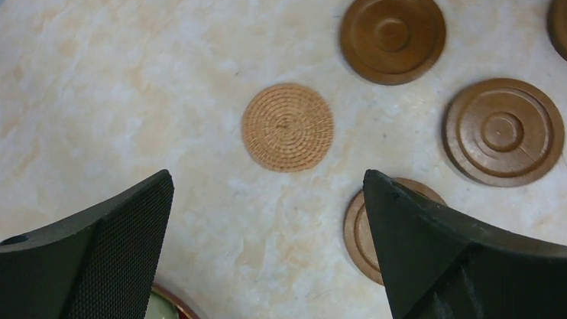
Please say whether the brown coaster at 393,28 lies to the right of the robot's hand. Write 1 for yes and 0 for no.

1

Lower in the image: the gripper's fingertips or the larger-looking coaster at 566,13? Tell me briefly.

The gripper's fingertips are lower in the image.

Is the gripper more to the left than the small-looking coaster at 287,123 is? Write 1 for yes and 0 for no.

1

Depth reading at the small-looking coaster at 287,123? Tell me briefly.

14.2 inches, roughly.

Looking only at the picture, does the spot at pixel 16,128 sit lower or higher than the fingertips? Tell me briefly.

In the picture, the spot at pixel 16,128 appears higher than the fingertips.

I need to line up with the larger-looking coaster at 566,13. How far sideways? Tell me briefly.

11.8 inches to the right.

